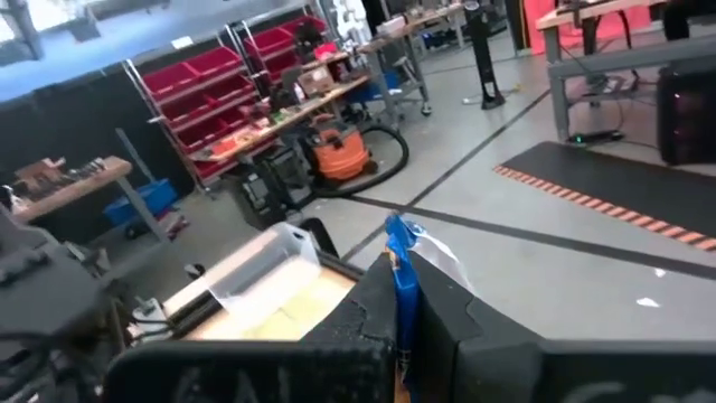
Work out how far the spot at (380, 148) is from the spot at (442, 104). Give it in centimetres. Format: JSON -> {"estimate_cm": 107.4}
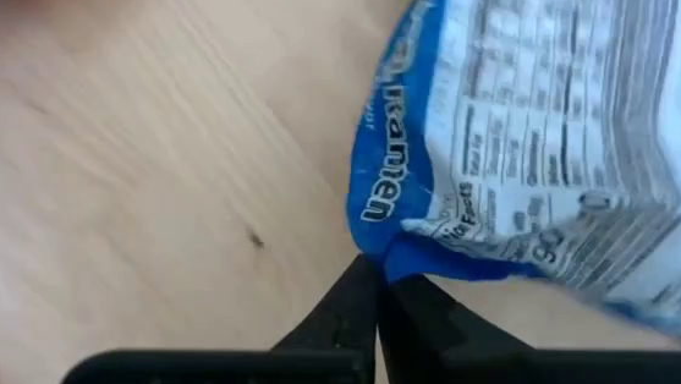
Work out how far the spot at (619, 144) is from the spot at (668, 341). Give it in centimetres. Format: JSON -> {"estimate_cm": 8.6}
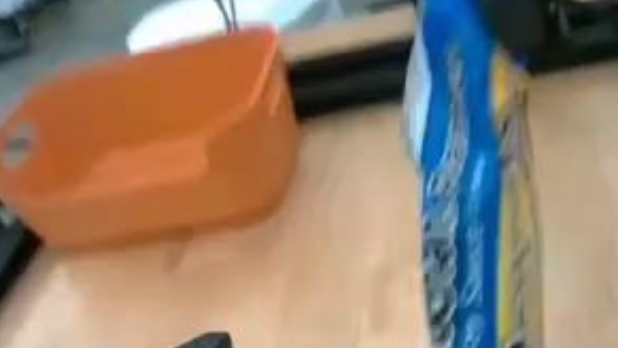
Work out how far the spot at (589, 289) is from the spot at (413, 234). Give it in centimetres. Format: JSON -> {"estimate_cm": 11.2}
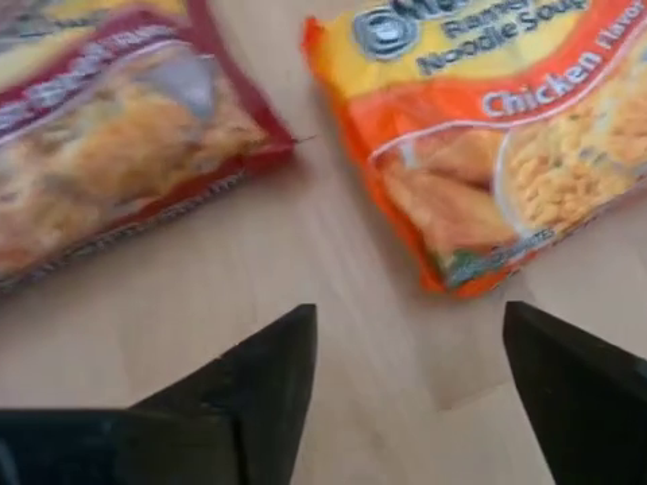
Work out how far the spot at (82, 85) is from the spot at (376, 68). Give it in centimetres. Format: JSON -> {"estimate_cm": 9.4}
